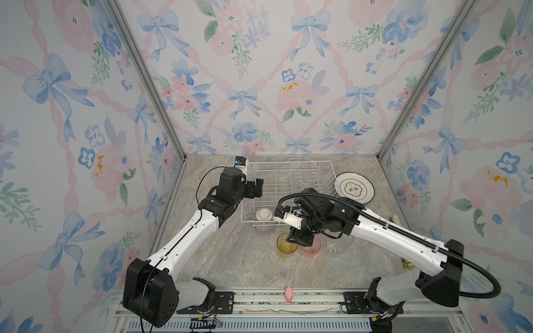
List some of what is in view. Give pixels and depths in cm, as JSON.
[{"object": "pink pig toy on rail", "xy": [289, 293], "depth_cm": 76.7}, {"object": "clear cup white base", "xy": [262, 229], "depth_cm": 89.7}]
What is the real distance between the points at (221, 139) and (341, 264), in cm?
87.1
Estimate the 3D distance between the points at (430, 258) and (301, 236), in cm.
30.8
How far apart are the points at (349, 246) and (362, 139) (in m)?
0.617
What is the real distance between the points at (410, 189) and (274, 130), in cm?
74.1
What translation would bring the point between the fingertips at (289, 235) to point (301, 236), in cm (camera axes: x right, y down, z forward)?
2.7, -2.4, -10.1
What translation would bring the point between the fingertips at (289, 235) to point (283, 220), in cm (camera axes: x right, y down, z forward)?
-2.9, -7.0, -8.6
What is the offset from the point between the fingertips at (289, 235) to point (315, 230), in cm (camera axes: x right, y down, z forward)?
6.2, -4.9, -12.8
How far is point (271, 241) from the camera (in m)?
0.907
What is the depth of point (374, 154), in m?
1.271
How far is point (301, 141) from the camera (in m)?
1.193
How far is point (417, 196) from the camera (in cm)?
96.7
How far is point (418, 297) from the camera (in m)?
0.515
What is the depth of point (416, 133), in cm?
96.7
